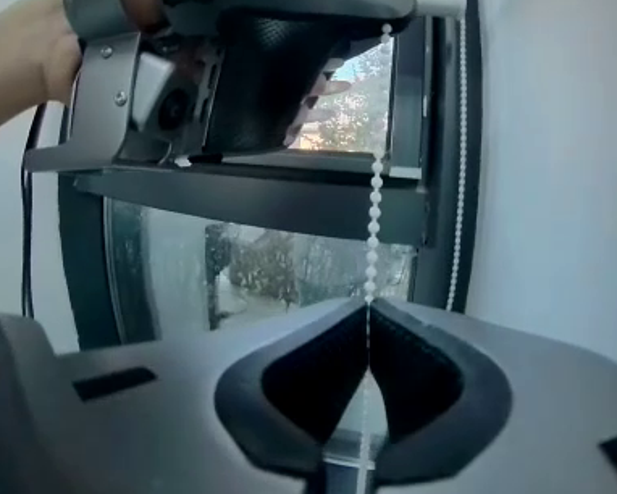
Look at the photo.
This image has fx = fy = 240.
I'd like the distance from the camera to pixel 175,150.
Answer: 0.121 m
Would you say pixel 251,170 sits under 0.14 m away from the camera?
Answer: No
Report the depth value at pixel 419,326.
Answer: 0.063 m
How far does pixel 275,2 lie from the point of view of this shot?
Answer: 0.077 m
